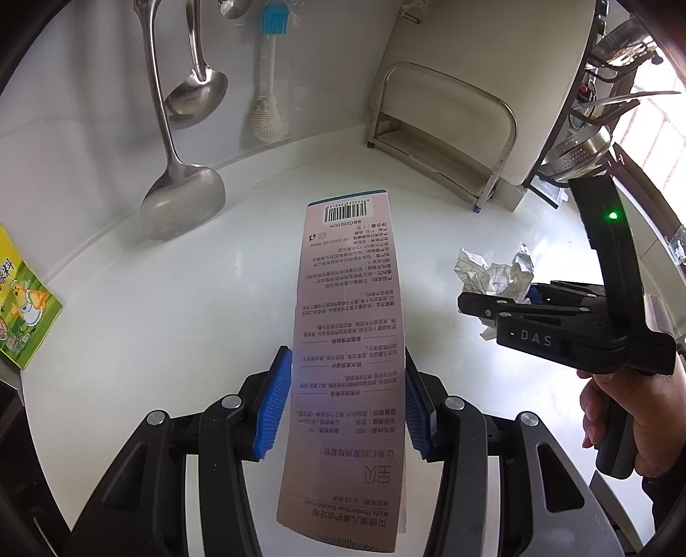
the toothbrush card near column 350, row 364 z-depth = 11.0 cm
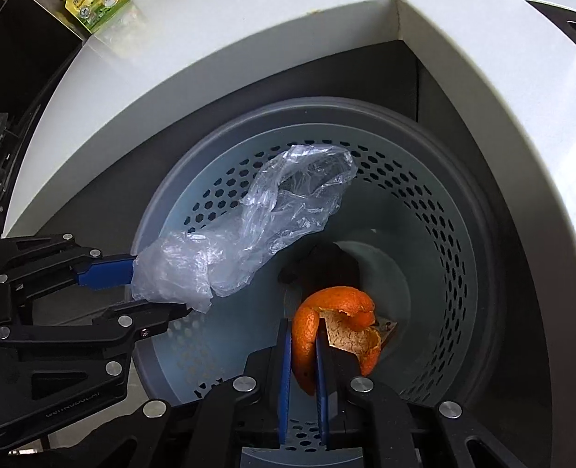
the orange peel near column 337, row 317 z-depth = 11.6 cm
